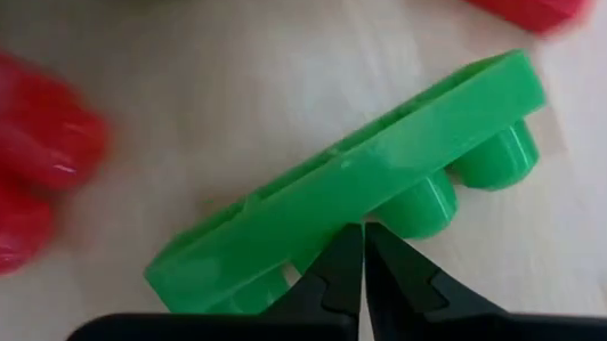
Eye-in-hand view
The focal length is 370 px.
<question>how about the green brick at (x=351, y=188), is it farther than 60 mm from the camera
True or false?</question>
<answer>true</answer>
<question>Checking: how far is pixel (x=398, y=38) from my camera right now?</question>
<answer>around 133 mm</answer>
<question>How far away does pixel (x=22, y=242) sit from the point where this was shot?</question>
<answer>around 115 mm</answer>
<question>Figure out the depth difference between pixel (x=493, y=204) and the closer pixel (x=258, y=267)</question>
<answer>around 28 mm</answer>
